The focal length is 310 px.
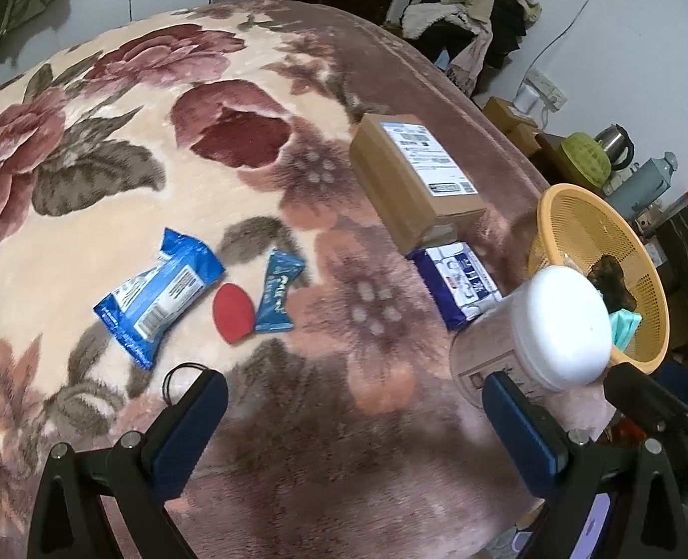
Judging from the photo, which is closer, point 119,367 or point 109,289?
point 119,367

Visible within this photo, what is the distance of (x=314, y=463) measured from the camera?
22.8 centimetres

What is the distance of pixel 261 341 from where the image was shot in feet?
0.879

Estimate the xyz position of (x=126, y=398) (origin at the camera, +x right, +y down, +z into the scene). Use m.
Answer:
(-0.201, 0.106, 0.213)

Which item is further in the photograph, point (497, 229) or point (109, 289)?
point (497, 229)

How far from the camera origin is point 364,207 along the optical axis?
371 mm

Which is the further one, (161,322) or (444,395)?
(444,395)

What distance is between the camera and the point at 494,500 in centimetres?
21.7

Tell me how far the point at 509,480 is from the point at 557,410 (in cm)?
11.0

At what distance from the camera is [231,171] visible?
33.3cm

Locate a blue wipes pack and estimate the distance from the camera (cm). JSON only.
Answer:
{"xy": [158, 293], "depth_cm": 22.5}

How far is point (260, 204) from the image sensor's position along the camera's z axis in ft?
1.069

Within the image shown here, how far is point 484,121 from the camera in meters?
0.518

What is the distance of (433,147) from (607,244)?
1.080 ft

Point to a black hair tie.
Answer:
[180,378]

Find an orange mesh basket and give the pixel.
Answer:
(559,209)

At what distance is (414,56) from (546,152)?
0.626 m

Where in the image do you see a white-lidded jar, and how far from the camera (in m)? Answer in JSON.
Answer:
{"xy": [559, 323], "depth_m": 0.176}

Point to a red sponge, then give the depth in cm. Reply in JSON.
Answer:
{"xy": [233, 311], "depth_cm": 25.1}

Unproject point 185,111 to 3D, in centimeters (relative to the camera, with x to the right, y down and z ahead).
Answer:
(-24.9, -26.0, 38.1)

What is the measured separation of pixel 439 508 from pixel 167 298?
0.300 metres

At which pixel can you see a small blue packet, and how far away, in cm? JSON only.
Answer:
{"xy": [277, 291], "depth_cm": 27.2}

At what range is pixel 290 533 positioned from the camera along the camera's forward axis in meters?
0.185
